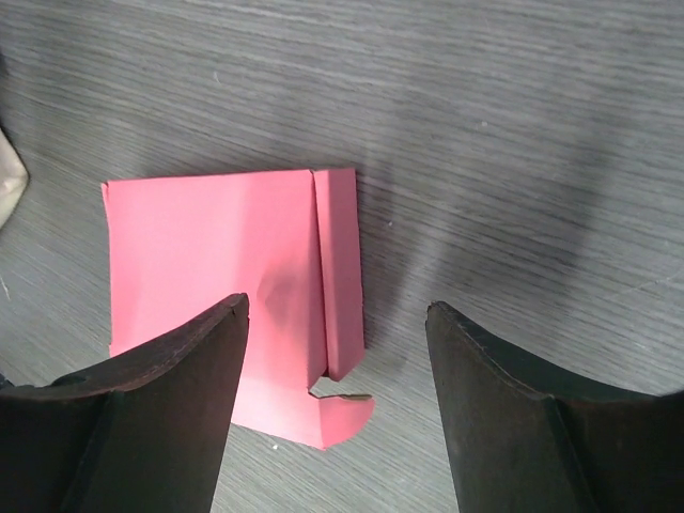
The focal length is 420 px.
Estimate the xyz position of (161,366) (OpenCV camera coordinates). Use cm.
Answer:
(-3.6, 2.2, 8.3)

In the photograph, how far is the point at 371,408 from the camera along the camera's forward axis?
165mm

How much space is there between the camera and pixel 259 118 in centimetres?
18.0

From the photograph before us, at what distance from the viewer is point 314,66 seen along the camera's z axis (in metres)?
0.163

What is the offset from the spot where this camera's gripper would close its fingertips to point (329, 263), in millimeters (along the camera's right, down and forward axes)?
(-2, -15, 1)

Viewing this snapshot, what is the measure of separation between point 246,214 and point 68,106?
0.163m

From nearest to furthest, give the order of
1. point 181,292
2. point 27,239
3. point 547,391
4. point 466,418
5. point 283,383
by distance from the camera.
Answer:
1. point 547,391
2. point 466,418
3. point 283,383
4. point 181,292
5. point 27,239

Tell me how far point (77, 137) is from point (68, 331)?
0.474 ft

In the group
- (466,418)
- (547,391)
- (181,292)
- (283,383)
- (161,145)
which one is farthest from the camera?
(161,145)

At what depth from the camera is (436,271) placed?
0.159 meters

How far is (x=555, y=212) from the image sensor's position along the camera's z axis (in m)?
0.135

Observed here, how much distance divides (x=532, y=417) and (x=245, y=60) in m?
0.171

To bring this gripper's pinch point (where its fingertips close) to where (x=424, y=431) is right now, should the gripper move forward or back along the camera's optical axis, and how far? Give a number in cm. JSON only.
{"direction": "forward", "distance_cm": 2.9}

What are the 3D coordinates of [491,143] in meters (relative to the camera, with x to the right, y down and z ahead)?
(0.049, -0.037, 0.139)

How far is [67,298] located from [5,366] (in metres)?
0.148

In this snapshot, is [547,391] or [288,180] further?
[288,180]

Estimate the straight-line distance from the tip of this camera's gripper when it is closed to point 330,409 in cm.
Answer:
3.9

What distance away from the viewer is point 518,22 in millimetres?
127

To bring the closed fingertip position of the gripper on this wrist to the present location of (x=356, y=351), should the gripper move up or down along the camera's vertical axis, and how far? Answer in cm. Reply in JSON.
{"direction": "down", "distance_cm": 2.1}

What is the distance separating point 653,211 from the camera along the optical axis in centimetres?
12.3

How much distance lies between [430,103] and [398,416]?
129mm

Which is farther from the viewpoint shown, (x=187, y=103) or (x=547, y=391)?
(x=187, y=103)

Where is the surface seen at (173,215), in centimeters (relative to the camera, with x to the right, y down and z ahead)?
(-7.3, -1.7, 17.8)

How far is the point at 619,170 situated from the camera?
0.407 ft

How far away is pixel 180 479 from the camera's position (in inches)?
3.50

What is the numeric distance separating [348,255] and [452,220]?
41 mm

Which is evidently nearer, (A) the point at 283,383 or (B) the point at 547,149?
(B) the point at 547,149
